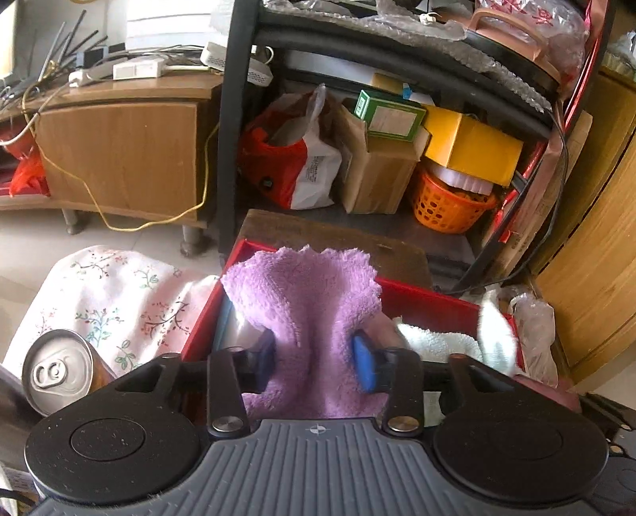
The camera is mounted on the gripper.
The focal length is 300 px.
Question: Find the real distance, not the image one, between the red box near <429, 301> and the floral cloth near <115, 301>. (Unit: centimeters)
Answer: 30 centimeters

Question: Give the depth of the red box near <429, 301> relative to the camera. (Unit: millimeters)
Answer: 258 millimeters

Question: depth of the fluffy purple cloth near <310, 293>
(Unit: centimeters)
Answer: 14 centimeters

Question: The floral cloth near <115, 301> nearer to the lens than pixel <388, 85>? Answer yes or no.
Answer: yes

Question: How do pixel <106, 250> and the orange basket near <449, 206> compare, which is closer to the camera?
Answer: pixel <106, 250>

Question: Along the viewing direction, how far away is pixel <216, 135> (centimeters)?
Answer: 46 centimeters

